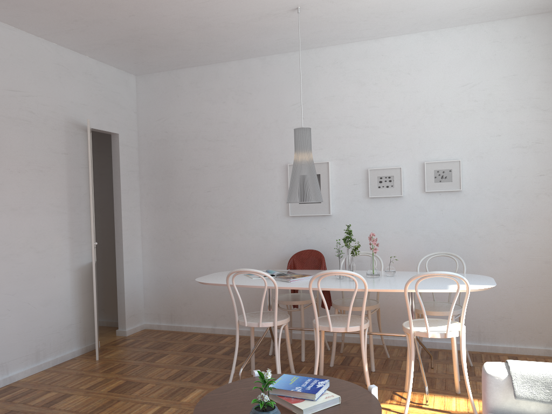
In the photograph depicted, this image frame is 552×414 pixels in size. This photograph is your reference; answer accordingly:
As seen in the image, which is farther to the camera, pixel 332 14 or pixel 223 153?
pixel 223 153

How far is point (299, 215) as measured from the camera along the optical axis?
4.83 meters

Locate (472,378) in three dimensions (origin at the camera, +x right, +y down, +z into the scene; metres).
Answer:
(1.48, 1.23, 3.61)

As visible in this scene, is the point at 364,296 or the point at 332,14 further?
the point at 332,14

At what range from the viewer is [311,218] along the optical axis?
188 inches

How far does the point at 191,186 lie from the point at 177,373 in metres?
2.09

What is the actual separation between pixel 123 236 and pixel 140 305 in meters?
0.85

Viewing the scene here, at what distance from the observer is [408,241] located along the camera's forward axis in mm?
4465

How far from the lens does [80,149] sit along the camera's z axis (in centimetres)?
463

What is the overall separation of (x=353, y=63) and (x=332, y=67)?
0.68 ft

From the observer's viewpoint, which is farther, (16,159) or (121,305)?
(121,305)

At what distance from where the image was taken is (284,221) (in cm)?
489

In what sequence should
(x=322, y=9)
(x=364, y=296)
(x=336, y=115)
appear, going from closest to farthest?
(x=364, y=296)
(x=322, y=9)
(x=336, y=115)

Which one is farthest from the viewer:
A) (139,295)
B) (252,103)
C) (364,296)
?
(139,295)

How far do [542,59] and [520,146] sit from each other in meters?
0.75

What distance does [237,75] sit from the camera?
16.5ft

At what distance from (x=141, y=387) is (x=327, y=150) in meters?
2.71

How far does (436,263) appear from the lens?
438 cm

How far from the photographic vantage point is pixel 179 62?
199 inches

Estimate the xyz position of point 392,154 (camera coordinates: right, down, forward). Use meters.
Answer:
(1.10, -0.57, 4.50)

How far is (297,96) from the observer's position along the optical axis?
4811 millimetres

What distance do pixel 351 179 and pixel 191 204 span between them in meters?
1.79

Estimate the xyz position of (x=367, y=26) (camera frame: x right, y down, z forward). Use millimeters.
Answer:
(809, -1660, 4206)
